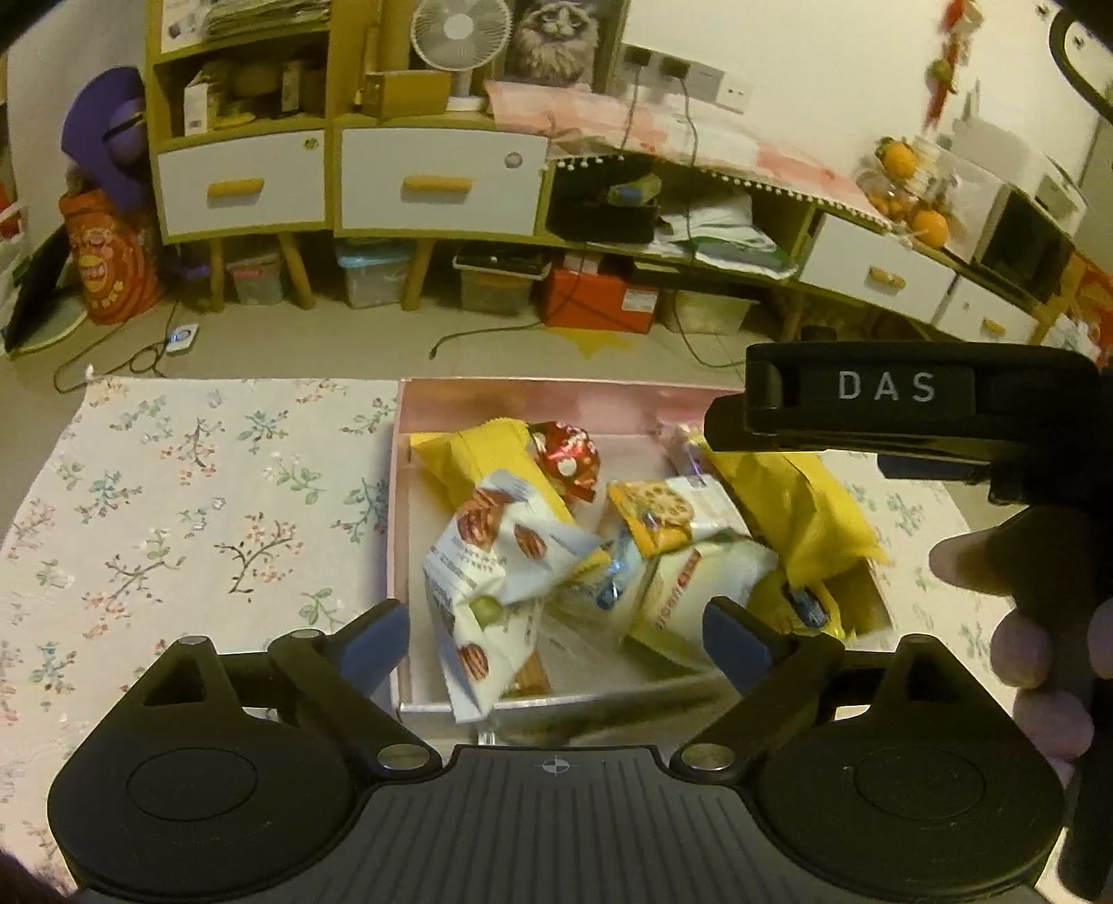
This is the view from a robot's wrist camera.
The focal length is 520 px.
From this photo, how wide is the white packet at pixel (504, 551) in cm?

About 5.0 cm.

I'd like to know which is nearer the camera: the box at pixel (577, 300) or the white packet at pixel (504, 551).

The white packet is closer to the camera.

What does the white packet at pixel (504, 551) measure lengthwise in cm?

I'd say 7.2 cm.

